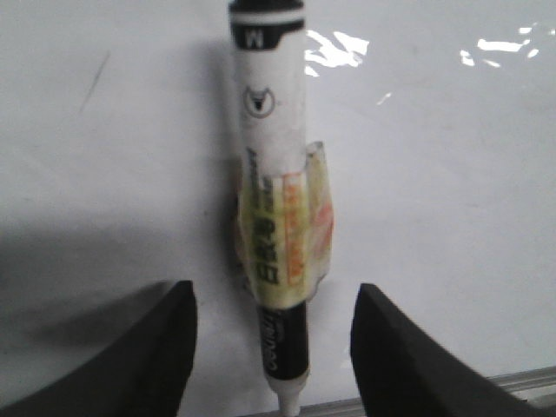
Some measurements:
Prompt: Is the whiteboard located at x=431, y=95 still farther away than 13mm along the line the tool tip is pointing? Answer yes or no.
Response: yes

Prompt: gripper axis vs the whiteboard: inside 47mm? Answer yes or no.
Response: no

